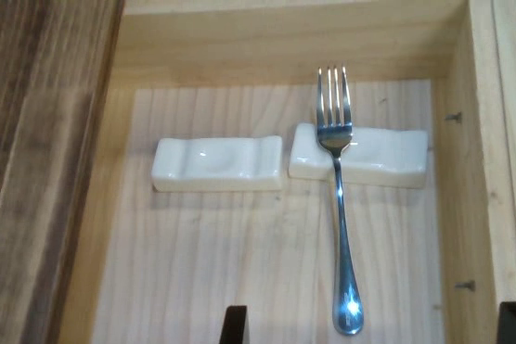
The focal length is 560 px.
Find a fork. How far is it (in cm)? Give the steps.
Position in the image: (334, 134)
Edge pixels: (330, 69), (346, 334)
Span in pixels = √((346 − 330)² + (334 − 69)²) = 265 px
Actual span ≈ 21.0 cm
Distance = focal length × actual span ÷ span in pixels = 560 × 21.0 ÷ 265 = 44.4 cm
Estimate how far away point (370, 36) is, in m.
0.429
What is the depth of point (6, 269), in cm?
33.2
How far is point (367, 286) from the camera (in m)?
0.410
